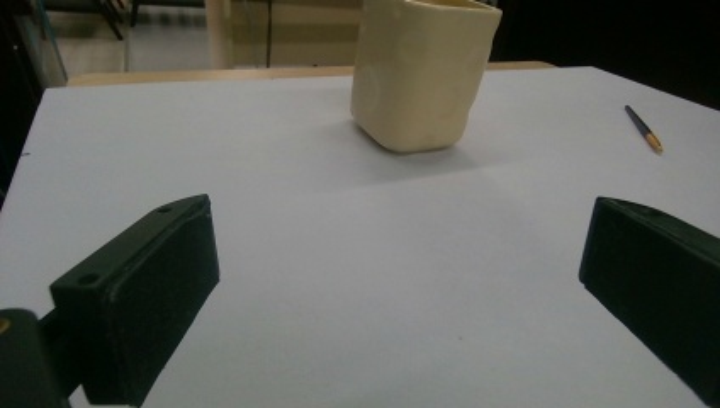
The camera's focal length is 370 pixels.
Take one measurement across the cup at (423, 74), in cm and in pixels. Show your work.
Actual span ≈ 9.8 cm
Endpoints: (355, 65), (480, 82)
Span in the image = √((480 − 355)² + (82 − 65)²) = 126 px
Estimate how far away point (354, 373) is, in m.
0.147
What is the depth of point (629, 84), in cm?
58.9
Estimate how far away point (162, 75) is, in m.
0.439
